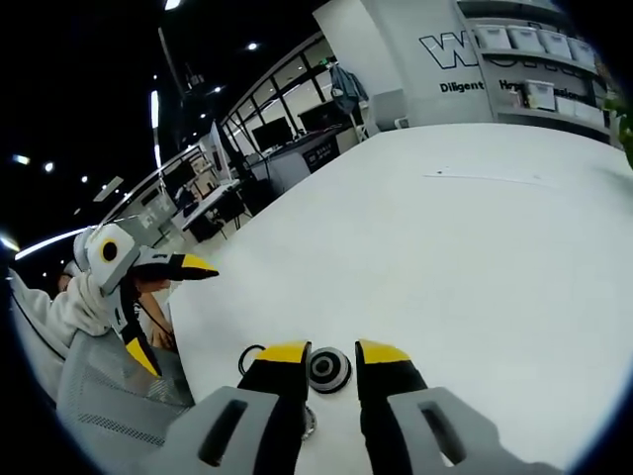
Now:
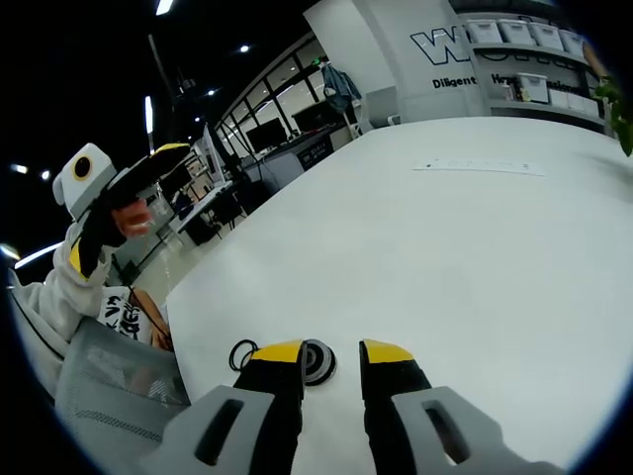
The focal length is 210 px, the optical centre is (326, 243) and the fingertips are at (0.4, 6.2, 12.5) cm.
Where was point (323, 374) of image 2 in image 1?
[339, 383]
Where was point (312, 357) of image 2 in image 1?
[328, 366]
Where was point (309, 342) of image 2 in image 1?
[323, 349]
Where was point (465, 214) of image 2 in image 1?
[474, 223]
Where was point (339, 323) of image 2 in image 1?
[341, 325]
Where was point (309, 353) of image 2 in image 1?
[324, 361]
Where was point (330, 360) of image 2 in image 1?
[347, 369]
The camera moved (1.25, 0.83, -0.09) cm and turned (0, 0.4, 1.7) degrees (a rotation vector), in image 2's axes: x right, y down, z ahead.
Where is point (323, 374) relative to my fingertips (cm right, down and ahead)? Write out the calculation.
Same point in image 1: (339, 383)
Lens distortion: too large to triangulate
Depth by eye ≈ 14.8 cm
Right of the camera ≈ -0.3 cm
Down from the camera ≈ 10.6 cm
Offset = (right, down, depth) − fingertips = (-0.3, 10.6, 14.8) − (0.4, 6.2, 12.5) = (-0.7, 4.4, 2.3) cm
Between the fingers? no
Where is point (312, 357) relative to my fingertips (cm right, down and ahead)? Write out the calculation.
Same point in image 1: (328, 366)
Lens distortion: too large to triangulate
Depth by eye ≈ 15.8 cm
Right of the camera ≈ -1.3 cm
Down from the camera ≈ 9.6 cm
Offset = (right, down, depth) − fingertips = (-1.3, 9.6, 15.8) − (0.4, 6.2, 12.5) = (-1.7, 3.4, 3.3) cm
Between the fingers? no
